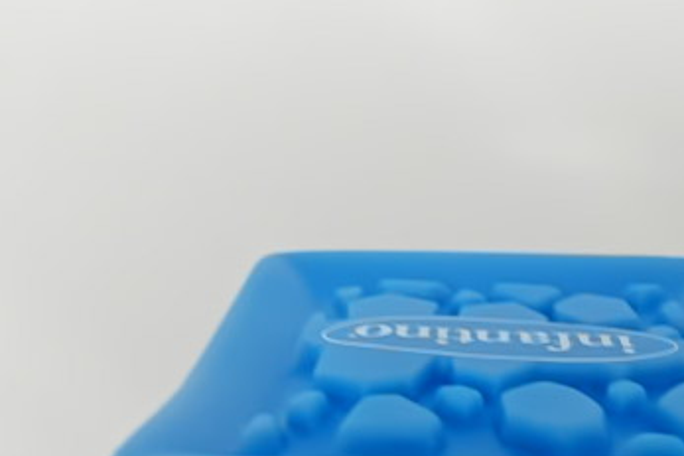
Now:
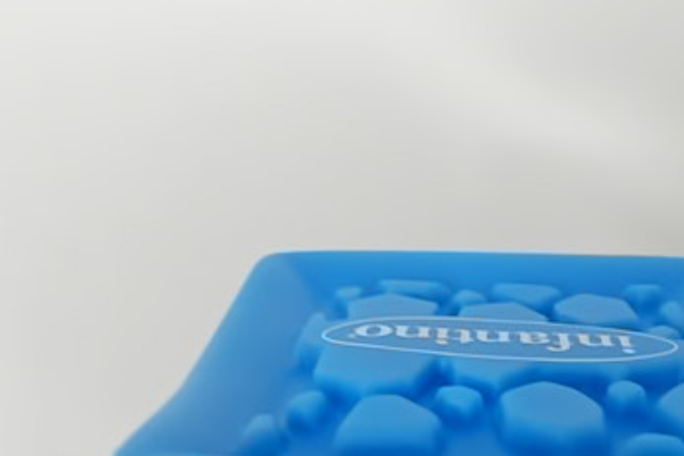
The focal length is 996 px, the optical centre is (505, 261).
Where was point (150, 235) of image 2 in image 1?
[82, 54]
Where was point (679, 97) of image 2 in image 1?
[655, 2]
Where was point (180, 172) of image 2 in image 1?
out of view
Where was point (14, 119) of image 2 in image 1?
out of view
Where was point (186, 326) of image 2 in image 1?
[105, 158]
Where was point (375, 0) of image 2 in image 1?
out of view
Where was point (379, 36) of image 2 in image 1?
out of view
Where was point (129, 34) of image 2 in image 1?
out of view
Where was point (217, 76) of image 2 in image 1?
out of view
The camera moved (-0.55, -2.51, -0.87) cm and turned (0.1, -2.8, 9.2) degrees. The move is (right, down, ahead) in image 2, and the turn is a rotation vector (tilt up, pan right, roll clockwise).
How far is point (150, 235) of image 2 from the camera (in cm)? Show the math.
Same point in image 1: (82, 54)
Lens distortion: small
Corrected for the turn = (82, 54) rotated by (-0.1, 2.8, -9.2) degrees = (112, 125)
Disparity in y = 125 - 235 = -110 px
Pixels from centre = 125 - 261 = -136 px
Depth = (focal length * move down - pixels from centre * move ahead) / disparity = (996 * (-2.51) - (-136) * (-0.87)) / (-110) = (-2499.96 - 118.32) / (-110) = -2618.28 / (-110) = 23.8 cm
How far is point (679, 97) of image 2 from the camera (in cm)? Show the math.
Same point in image 1: (655, 2)
Lens distortion: small
Corrected for the turn = (655, 2) rotated by (-0.1, 2.8, -9.2) degrees = (661, -23)
Disparity in y = -23 - 97 = -120 px
Pixels from centre = -23 - 261 = -284 px
Depth = (focal length * move down - pixels from centre * move ahead) / disparity = (996 * (-2.51) - (-284) * (-0.87)) / (-120) = (-2499.96 - 247.08) / (-120) = -2747.04 / (-120) = 22.9 cm
